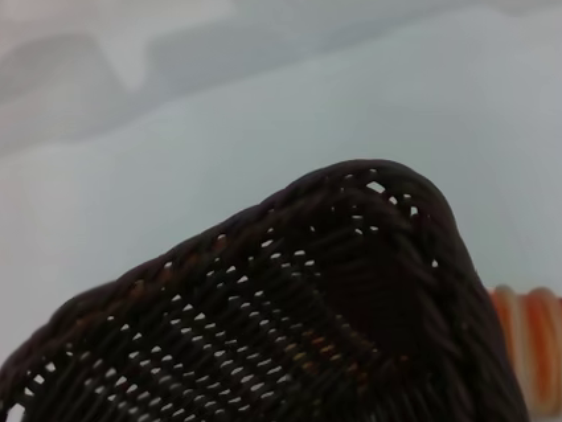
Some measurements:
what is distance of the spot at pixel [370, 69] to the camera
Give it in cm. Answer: 56.8 cm
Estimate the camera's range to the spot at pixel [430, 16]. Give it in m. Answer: 0.591 m
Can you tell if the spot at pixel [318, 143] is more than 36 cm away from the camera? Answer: Yes
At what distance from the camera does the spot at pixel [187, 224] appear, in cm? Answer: 51.6 cm
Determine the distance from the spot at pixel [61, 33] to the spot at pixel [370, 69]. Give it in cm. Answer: 23.6 cm
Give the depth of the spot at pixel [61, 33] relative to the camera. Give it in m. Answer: 0.625 m
